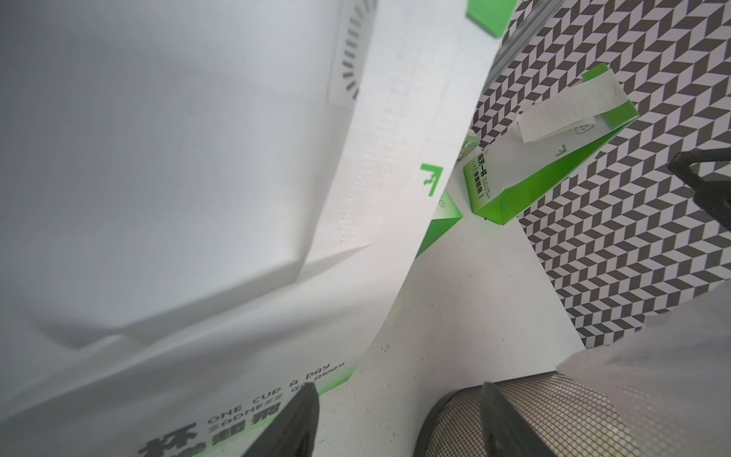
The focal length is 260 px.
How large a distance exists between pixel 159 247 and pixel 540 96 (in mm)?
748

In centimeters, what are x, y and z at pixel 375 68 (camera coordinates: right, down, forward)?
(-0.3, -4.1, 6.3)

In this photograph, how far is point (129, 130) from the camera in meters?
0.047

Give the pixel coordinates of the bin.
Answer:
(553, 420)

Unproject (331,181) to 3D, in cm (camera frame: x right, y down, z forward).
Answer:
(-1.7, -1.8, 7.6)

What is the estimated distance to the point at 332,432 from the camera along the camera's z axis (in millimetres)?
230

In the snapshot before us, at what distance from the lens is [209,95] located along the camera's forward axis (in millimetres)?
51

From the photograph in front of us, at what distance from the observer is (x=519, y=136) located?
0.442m

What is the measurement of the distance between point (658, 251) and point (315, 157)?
70.4cm

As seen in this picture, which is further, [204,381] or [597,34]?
[597,34]

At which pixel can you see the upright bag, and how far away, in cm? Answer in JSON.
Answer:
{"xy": [157, 197], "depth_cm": 5.5}

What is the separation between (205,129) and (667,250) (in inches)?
28.68

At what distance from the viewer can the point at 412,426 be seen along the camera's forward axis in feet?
0.898

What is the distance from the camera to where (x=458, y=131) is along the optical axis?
0.097m

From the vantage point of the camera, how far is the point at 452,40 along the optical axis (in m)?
0.072

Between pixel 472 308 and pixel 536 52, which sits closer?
pixel 472 308

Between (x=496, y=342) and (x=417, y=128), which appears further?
(x=496, y=342)

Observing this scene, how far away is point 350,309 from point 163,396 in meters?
0.076

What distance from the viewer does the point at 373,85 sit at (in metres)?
0.066
